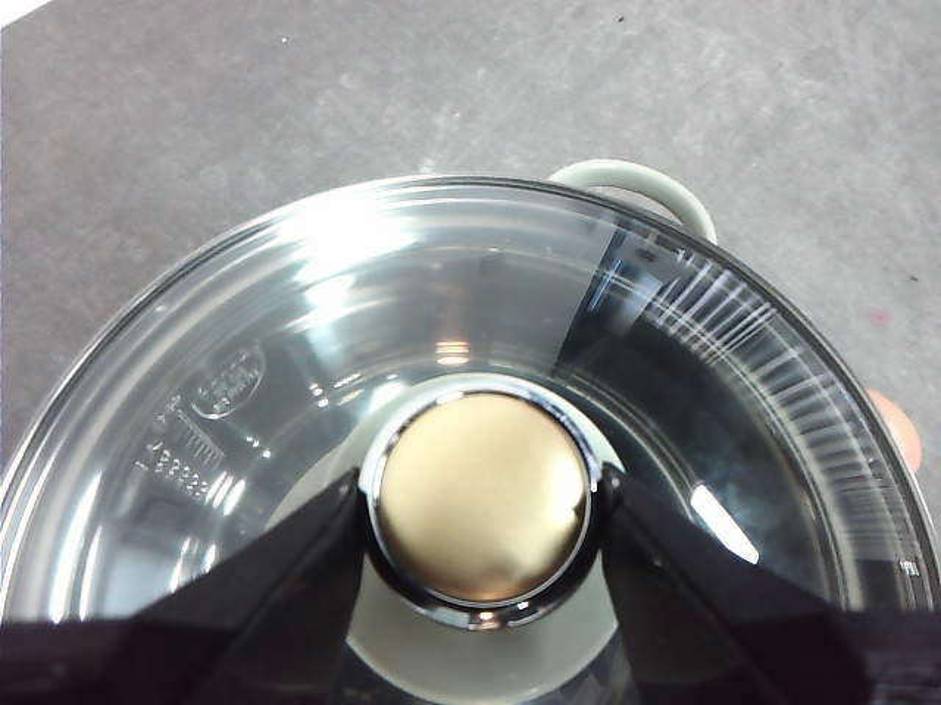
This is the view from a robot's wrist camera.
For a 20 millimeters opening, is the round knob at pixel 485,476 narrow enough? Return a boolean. false
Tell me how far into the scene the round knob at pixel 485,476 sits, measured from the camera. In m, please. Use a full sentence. From the viewpoint of this photo, the round knob at pixel 485,476 is 0.113 meters away.
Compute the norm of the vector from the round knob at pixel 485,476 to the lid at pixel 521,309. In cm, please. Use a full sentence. The 3D distance between the round knob at pixel 485,476 and the lid at pixel 521,309 comes to 13.7 centimeters.
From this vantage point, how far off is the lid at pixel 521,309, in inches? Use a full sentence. The lid at pixel 521,309 is at a depth of 9.6 inches.
